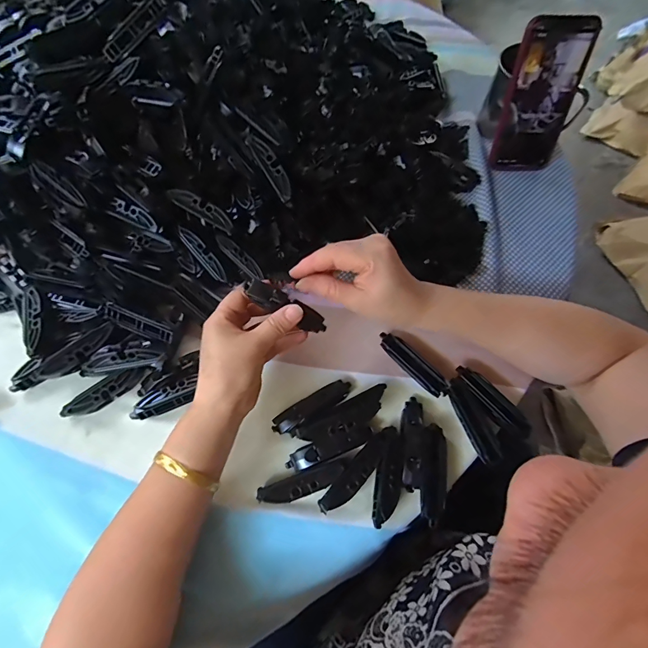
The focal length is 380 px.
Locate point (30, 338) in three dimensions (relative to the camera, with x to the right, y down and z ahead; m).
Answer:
(-0.277, 0.014, 0.364)

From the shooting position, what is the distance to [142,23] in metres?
0.382

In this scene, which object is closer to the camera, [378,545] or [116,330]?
[378,545]

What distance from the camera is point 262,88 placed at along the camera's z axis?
0.407 meters

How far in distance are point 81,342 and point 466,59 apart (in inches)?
28.21

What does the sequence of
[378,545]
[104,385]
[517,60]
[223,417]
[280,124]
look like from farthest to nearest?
1. [517,60]
2. [280,124]
3. [104,385]
4. [378,545]
5. [223,417]

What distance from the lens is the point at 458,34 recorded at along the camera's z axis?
2.183ft

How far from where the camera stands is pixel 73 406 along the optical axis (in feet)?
1.150

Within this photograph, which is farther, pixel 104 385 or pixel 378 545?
pixel 104 385

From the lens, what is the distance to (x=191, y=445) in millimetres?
282

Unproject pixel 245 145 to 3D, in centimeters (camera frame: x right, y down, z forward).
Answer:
(-8.0, -18.3, 39.5)

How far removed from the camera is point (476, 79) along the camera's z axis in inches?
23.55

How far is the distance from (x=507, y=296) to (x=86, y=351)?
15.55 inches

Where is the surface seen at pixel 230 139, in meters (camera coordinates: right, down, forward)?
(-0.096, -0.188, 0.393)

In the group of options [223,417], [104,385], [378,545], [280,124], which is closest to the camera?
[223,417]

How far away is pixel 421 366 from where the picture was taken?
36.9 cm

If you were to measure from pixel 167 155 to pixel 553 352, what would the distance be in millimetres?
438

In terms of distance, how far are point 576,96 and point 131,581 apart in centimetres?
64.9

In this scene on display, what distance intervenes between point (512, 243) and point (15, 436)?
0.551m

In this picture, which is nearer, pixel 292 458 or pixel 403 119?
pixel 292 458

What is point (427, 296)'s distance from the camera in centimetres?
33.1

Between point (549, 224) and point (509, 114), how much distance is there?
14.3cm

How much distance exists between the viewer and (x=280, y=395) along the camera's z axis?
0.371 meters
